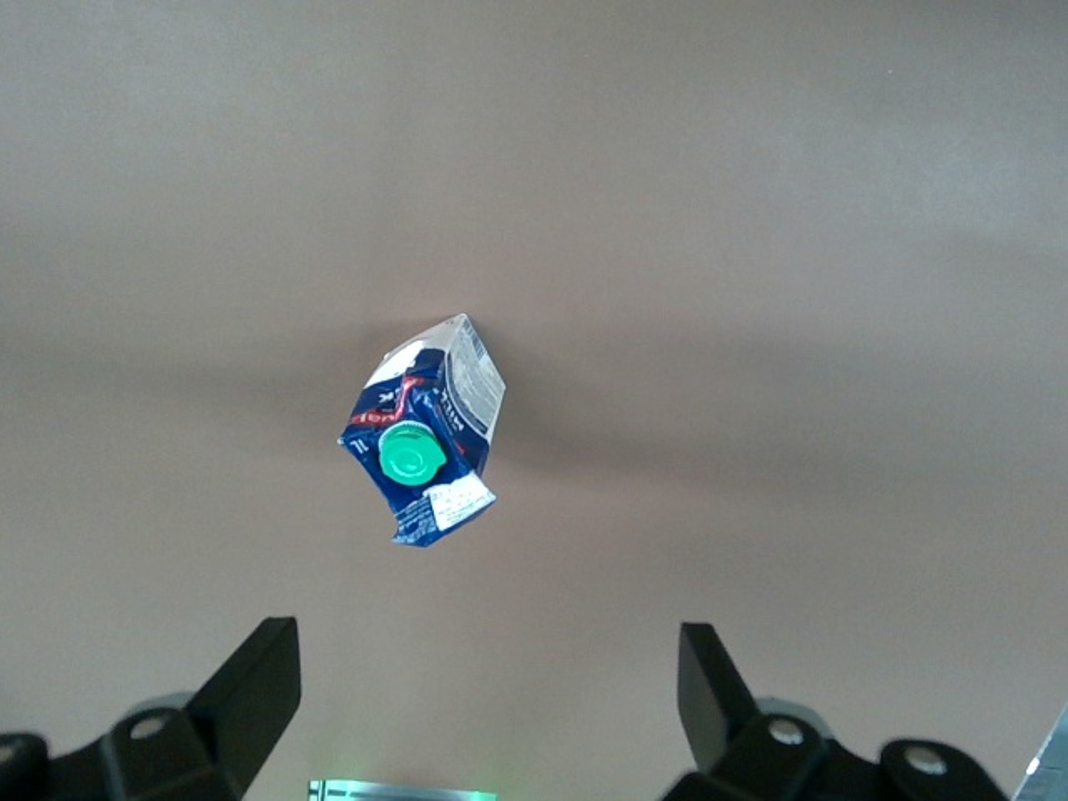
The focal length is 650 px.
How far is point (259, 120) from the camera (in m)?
0.451
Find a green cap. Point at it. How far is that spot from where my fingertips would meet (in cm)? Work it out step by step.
Where the fingertips would meet: at (495, 638), depth ≈ 16.4 cm
Green cap: at (409, 451), depth ≈ 34.5 cm
Forward = object depth - fingertip depth = 34.5 - 16.4 = 18.1 cm
Right of the fingertips ≈ -5.8 cm
Down from the fingertips ≈ -3.4 cm
Total distance = √(forward² + right² + down²) = √(18.1² + (-5.8)² + (-3.4)²) = 19.3 cm
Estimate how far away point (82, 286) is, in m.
0.482
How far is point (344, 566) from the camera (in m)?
0.574
